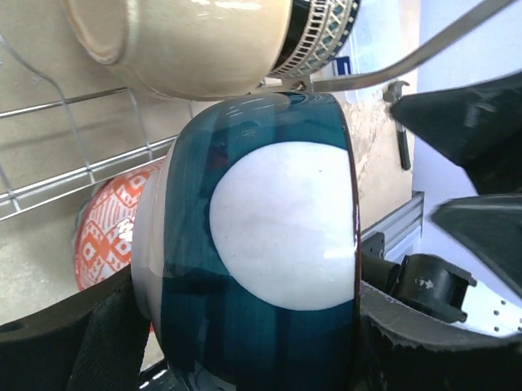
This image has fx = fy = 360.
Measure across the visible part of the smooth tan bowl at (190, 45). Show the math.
True span ≈ 9.0 cm
Edge pixels: (84, 46), (281, 46)
Span in the image = 281 − 84 = 197 px
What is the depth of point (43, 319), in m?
0.081
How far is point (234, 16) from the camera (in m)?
0.139
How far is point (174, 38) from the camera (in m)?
0.140
